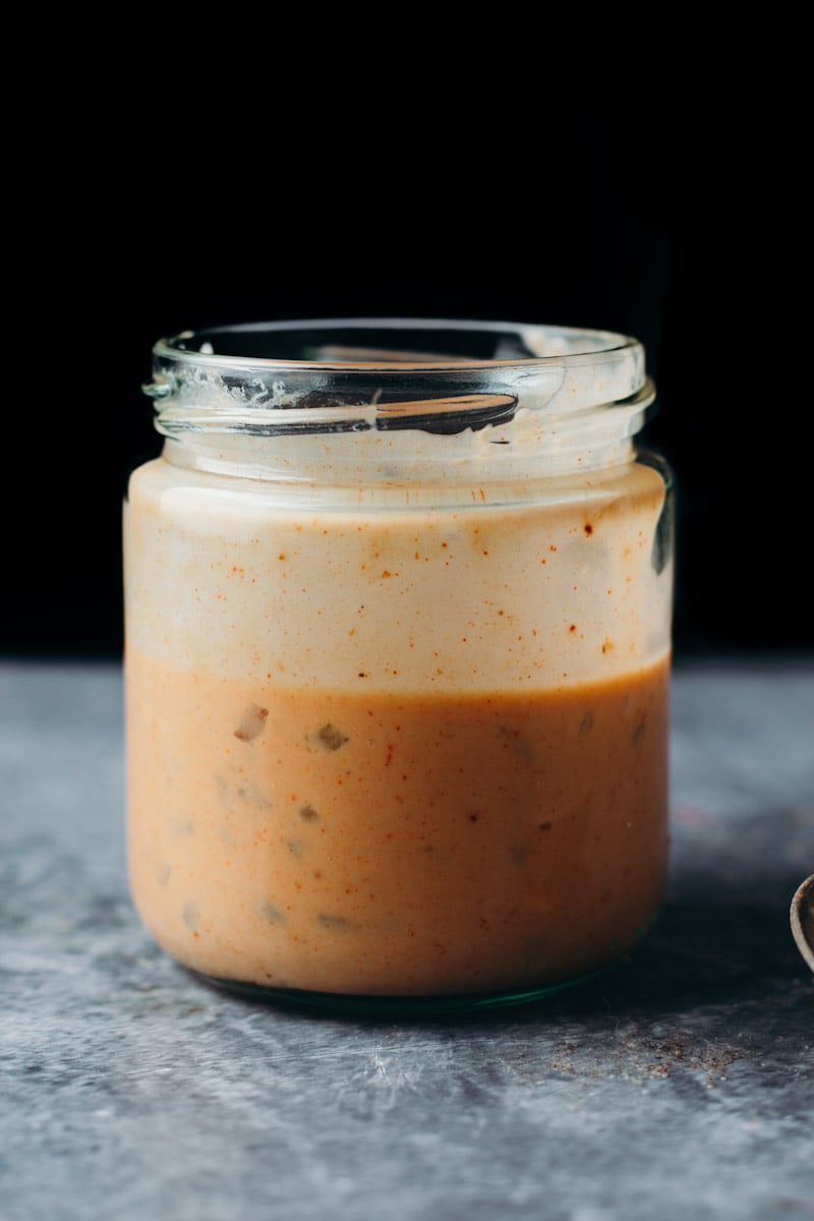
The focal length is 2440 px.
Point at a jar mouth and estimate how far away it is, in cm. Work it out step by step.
Location: (396, 376)
Edges: (142, 387), (644, 376)
Size in pixels = sqrt((644 - 142)**2 + (387 - 376)**2) = 502 px
Physical size ~ 6.3 cm
Depth = focal length * physical size / size in pixels = 2440 * 6.3 / 502 = 30.6 cm
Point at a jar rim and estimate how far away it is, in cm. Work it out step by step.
Location: (384, 355)
Edges: (153, 348), (640, 344)
Size in pixels = sqrt((640 - 153)**2 + (348 - 344)**2) = 487 px
Physical size ~ 7.2 cm
Depth = focal length * physical size / size in pixels = 2440 * 7.2 / 487 = 36.1 cm
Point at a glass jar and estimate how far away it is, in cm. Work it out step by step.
Location: (397, 660)
Edges: (392, 1007), (407, 318)
Size in pixels = sqrt((407 - 392)**2 + (1007 - 318)**2) = 689 px
Physical size ~ 8.6 cm
Depth = focal length * physical size / size in pixels = 2440 * 8.6 / 689 = 30.5 cm
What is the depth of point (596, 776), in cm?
31.0
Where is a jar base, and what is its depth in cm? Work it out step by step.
Location: (393, 1001)
Edges: (188, 972), (613, 965)
Size in pixels = sqrt((613 - 188)**2 + (972 - 965)**2) = 425 px
Physical size ~ 5.4 cm
Depth = focal length * physical size / size in pixels = 2440 * 5.4 / 425 = 31.0 cm
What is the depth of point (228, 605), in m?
0.30
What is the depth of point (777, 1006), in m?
0.32
